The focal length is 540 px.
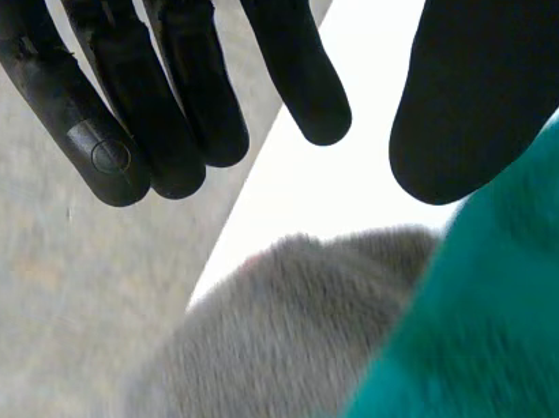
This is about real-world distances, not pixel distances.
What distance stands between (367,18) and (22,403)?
50.3cm

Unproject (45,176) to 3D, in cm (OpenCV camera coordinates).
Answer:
(-22.3, -3.1, 49.8)

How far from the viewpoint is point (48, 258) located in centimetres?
50.7

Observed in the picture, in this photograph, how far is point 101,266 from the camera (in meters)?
0.530

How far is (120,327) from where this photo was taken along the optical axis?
0.545 metres

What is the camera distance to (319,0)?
61.0 cm

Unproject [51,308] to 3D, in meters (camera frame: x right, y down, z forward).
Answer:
(-0.224, 0.098, 0.512)

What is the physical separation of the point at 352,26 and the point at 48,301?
0.407 metres

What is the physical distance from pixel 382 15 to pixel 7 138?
0.362 metres

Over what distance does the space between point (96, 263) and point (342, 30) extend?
0.347 metres

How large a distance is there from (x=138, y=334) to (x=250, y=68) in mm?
308

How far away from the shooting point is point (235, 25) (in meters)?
0.567

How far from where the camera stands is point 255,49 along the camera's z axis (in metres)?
0.579

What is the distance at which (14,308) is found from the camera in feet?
1.632

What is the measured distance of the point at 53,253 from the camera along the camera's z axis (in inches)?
20.01

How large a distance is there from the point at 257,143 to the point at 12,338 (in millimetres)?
318

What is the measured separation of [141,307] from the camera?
21.75 inches

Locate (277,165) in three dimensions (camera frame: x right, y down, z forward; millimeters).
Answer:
(-3, -44, 547)
